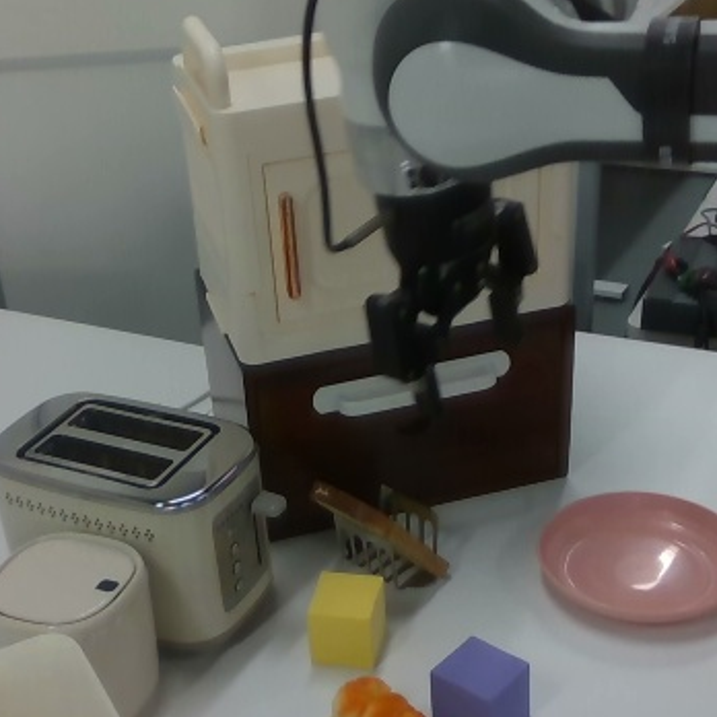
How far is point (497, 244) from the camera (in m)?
0.894
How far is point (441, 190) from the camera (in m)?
0.794
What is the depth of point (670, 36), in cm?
57.2
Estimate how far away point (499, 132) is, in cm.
61.2
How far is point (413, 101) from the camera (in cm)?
61.7
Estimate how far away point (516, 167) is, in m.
0.636
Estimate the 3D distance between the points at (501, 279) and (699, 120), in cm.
29.3
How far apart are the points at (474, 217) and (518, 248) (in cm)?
9.8
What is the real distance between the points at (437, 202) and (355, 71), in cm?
9.8
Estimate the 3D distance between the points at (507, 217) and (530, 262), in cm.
4.4
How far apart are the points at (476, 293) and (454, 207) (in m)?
0.095
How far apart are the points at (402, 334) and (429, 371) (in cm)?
4.5
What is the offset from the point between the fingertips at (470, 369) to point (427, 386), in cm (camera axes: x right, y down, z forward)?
-3.6, 1.4, -4.1
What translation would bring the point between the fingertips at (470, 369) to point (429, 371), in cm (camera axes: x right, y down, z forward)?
-3.6, 0.5, -5.4
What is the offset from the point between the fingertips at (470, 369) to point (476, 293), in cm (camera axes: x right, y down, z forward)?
-0.2, -4.9, -4.2
